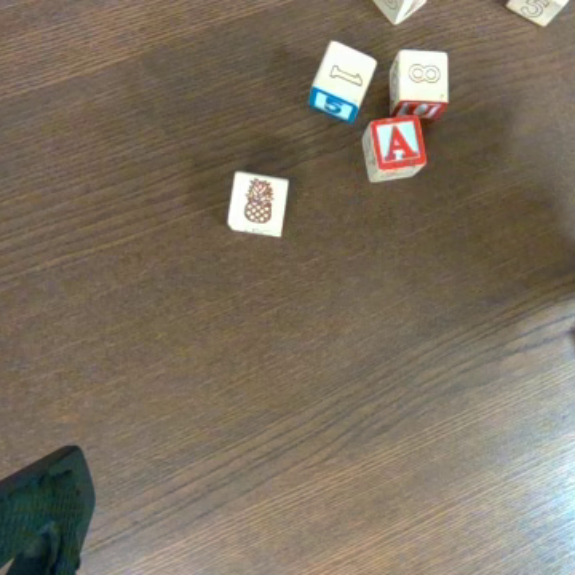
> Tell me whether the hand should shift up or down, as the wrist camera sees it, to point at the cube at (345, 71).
up
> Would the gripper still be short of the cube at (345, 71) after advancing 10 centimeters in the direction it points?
yes
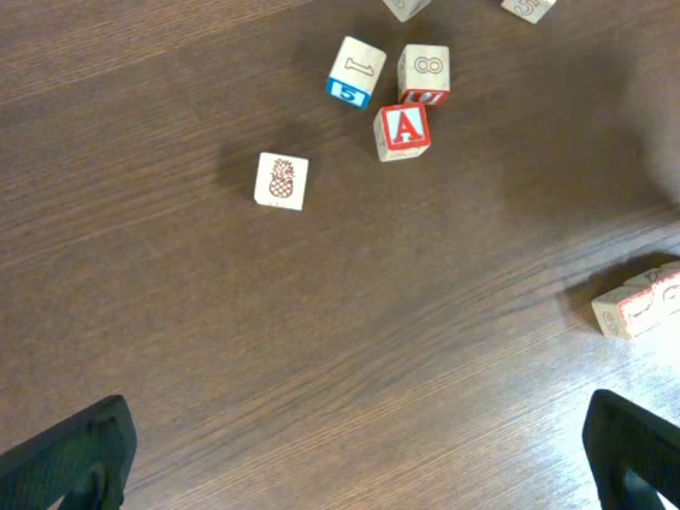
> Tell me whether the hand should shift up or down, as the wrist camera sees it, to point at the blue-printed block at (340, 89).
up
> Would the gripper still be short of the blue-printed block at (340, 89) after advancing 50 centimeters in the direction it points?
no
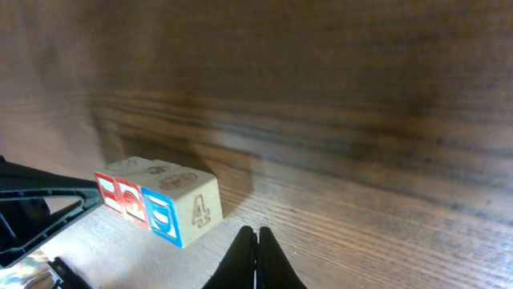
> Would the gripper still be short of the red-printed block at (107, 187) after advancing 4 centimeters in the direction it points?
yes
